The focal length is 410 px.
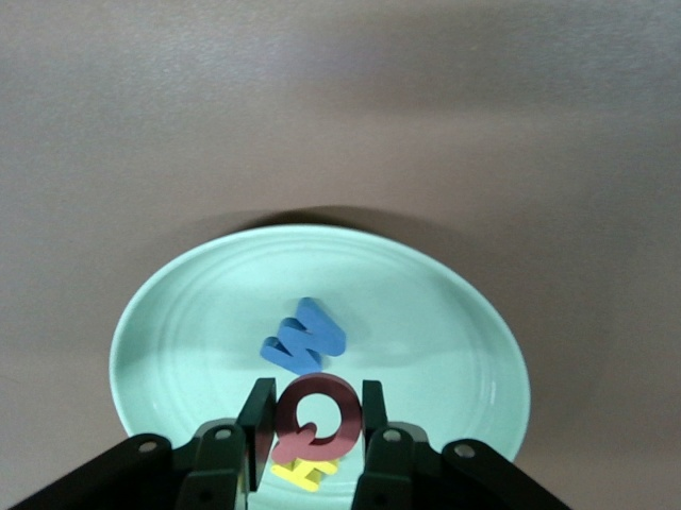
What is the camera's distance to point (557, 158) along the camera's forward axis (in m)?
0.166

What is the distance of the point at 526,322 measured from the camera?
7.90 inches

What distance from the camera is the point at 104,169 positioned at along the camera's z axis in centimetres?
17.9

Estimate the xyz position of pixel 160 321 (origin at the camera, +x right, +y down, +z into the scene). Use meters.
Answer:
(-0.090, 0.030, 0.200)

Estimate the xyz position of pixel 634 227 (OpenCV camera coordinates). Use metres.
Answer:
(0.126, -0.014, 0.177)

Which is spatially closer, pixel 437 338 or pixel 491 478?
pixel 491 478

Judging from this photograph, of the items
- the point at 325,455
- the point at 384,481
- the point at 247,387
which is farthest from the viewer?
the point at 247,387

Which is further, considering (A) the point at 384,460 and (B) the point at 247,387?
(B) the point at 247,387

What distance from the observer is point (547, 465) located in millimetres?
243

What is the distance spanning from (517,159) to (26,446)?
333mm

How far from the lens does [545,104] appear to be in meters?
0.158

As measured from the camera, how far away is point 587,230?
17.8 centimetres

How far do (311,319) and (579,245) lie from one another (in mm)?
125

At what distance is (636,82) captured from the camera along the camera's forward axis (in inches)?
6.01

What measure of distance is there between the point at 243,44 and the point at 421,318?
5.49 inches

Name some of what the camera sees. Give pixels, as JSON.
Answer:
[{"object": "yellow letter", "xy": [306, 468]}]

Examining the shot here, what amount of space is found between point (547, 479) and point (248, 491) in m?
0.207

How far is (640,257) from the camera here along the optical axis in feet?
0.599
